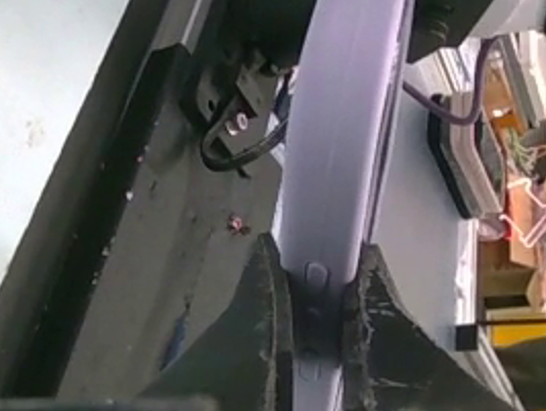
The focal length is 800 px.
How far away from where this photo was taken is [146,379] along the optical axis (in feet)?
1.17

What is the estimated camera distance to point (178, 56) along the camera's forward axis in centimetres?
41.4

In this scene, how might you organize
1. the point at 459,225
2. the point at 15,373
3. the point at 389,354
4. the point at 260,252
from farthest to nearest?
the point at 459,225 → the point at 15,373 → the point at 260,252 → the point at 389,354

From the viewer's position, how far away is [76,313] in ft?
1.08

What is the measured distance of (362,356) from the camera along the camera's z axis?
0.09 metres

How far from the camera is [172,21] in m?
0.42

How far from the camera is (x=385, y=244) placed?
0.67 meters

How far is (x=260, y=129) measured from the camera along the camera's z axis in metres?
0.46

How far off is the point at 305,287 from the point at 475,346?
2.415ft

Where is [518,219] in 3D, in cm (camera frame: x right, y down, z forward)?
(123.3, 7.2, 394.2)

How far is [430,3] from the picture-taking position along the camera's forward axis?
15.49 inches

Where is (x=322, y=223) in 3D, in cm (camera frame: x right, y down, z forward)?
(0.7, 0.3, 11.3)

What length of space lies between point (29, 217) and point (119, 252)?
0.05 m

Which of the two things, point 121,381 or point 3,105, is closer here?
point 3,105

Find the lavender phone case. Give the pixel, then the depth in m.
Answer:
[354, 54], 0.104 m

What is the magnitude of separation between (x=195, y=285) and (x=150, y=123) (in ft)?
0.27

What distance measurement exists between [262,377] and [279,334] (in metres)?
0.01

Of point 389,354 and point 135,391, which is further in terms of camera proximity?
point 135,391
